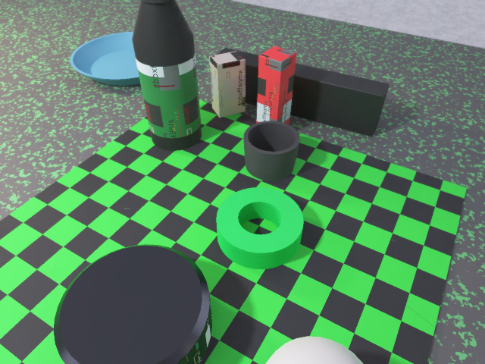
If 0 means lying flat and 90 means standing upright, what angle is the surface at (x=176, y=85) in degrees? 90
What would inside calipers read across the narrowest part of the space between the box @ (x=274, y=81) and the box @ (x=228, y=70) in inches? 1.2
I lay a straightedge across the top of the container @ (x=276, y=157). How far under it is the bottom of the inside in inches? 1.1
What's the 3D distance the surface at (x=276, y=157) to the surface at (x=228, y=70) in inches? 4.6
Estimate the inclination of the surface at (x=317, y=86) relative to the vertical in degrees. 1
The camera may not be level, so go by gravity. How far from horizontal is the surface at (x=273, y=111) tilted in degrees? 90
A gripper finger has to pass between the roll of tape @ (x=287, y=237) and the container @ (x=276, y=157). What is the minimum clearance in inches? 1.1
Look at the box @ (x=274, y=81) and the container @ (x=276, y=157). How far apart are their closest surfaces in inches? 0.6
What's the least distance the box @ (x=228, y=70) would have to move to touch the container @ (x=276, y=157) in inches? 2.6
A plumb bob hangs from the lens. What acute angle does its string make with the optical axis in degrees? 47
